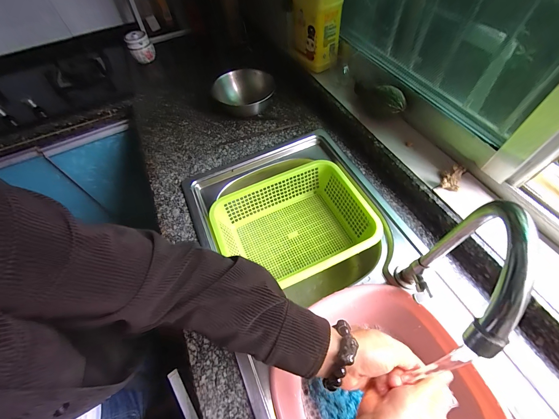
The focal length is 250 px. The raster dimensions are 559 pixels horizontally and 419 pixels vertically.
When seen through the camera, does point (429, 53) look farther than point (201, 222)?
Yes

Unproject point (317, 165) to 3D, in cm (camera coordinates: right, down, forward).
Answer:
(9.7, -11.2, 63.6)

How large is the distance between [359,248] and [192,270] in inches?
13.46

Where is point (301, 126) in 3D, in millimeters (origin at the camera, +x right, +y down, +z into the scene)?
(62, -238, 715)

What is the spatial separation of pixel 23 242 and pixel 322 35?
2.412 feet

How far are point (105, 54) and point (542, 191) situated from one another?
1492 mm

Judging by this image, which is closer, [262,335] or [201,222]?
[262,335]

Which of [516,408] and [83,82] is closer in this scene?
[516,408]

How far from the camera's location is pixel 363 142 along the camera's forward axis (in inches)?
24.30

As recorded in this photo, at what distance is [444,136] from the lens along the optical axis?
52.7 centimetres

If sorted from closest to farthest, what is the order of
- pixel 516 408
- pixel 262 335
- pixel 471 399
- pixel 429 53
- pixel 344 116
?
pixel 262 335
pixel 516 408
pixel 471 399
pixel 344 116
pixel 429 53

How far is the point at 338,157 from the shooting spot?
659 mm

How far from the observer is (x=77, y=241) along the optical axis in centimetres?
20.6

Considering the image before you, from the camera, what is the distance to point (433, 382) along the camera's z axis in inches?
11.46

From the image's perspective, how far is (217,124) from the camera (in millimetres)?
744

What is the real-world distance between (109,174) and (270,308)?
99.5 centimetres

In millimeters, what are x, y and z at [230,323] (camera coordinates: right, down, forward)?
(-55, 127, 278)

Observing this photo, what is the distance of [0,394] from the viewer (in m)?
0.152

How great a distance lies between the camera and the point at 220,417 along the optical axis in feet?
1.228

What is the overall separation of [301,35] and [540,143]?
23.37 inches

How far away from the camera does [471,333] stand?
19.2cm

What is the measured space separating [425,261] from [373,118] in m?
0.394

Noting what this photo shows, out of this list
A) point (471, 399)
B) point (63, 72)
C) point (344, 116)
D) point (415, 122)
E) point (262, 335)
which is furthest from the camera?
point (63, 72)
